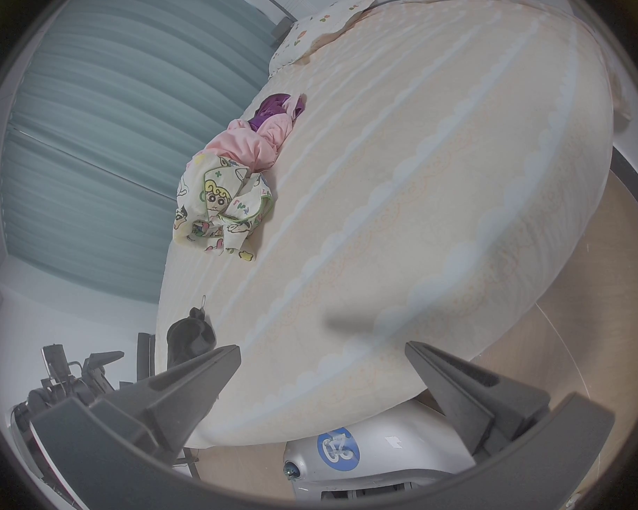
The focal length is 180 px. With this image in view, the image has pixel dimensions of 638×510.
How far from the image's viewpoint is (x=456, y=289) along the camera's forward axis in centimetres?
8.4

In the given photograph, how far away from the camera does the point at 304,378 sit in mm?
130

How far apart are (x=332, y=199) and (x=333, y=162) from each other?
0.052 meters

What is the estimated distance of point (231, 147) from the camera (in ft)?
0.820

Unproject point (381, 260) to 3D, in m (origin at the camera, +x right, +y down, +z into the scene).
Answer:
(0.043, 0.003, 0.121)

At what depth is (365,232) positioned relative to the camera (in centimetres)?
13.5

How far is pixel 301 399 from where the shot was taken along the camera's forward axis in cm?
12.8

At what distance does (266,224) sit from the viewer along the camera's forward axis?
23.9cm

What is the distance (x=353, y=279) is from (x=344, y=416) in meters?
0.105

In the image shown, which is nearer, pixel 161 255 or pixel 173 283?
pixel 173 283

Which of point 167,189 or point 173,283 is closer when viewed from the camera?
point 173,283

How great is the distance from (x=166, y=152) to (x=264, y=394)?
1.788 meters

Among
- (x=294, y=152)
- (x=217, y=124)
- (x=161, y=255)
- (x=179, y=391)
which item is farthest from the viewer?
(x=161, y=255)

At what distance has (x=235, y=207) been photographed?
0.230 meters

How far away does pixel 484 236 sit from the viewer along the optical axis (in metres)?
0.079

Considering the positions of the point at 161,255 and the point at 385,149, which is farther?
the point at 161,255

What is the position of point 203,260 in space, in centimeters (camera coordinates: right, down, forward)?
(-28.4, 1.4, 40.1)

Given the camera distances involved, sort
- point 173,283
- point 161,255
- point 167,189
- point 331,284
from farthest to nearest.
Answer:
1. point 161,255
2. point 167,189
3. point 173,283
4. point 331,284

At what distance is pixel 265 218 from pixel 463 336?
24.8 cm

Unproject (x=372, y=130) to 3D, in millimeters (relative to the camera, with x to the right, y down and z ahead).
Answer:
(55, -129, 163)

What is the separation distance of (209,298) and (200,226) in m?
0.140

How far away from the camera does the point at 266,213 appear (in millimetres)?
242

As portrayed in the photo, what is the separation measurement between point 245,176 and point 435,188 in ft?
0.773
